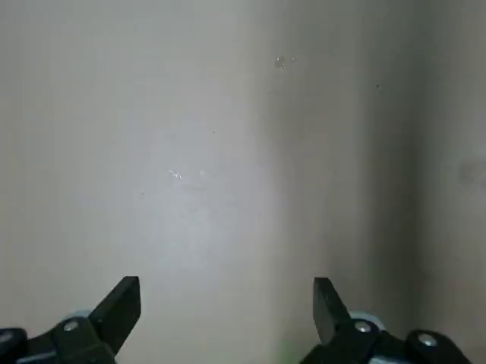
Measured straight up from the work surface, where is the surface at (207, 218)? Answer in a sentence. It's 0.000 m up.
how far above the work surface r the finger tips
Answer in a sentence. The drop is 0.398 m.
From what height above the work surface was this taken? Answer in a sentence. It's 0.540 m up.
